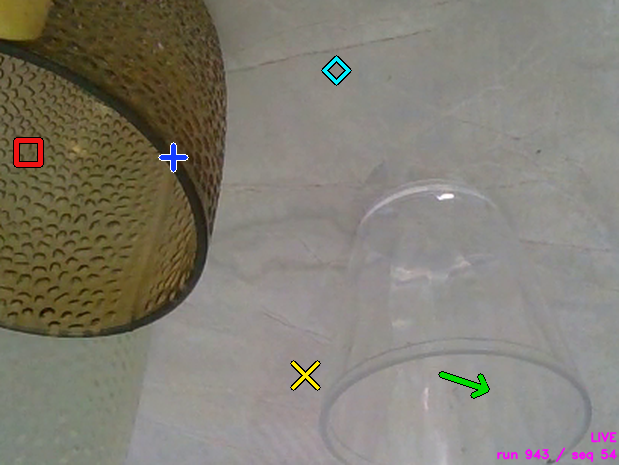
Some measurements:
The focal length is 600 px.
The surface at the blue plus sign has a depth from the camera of 101 mm.
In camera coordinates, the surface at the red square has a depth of 154 mm.
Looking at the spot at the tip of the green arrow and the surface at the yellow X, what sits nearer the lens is the spot at the tip of the green arrow.
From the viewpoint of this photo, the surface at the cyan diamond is 175 mm away.
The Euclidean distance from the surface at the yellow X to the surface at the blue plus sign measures 200 mm.
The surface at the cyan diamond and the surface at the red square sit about 86 mm from each other.
